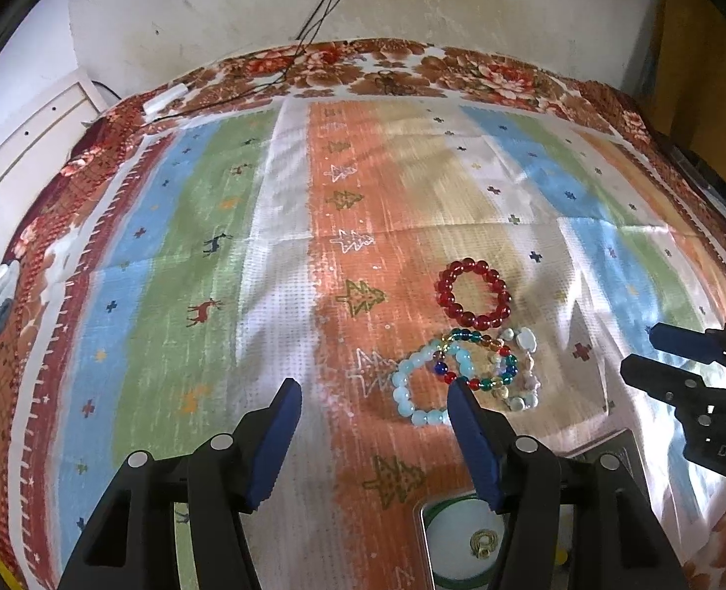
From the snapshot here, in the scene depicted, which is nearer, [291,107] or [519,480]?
[519,480]

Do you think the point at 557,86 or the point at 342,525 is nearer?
the point at 342,525

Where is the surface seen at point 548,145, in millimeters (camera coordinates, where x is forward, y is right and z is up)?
(476, 369, 309)

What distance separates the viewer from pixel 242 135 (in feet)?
1.482

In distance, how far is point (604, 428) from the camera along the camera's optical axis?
0.572 ft

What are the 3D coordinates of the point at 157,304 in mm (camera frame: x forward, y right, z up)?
(250, -202, -7)

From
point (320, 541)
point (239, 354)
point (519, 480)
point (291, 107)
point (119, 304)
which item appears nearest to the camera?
point (519, 480)

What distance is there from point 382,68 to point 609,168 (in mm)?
612

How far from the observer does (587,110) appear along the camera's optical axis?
645 millimetres

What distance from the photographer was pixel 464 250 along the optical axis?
29.2 centimetres

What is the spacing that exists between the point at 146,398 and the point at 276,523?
14.5cm

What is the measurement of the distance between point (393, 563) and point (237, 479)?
0.152 meters

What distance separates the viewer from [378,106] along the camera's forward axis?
518 mm

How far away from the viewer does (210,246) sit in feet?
0.958

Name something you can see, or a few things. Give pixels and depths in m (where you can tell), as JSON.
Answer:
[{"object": "green bangle", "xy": [432, 513]}, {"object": "bed", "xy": [171, 281], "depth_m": 0.266}]

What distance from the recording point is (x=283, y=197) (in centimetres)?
34.3

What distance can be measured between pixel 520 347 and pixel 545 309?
53 millimetres

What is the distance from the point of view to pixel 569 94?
0.647 metres
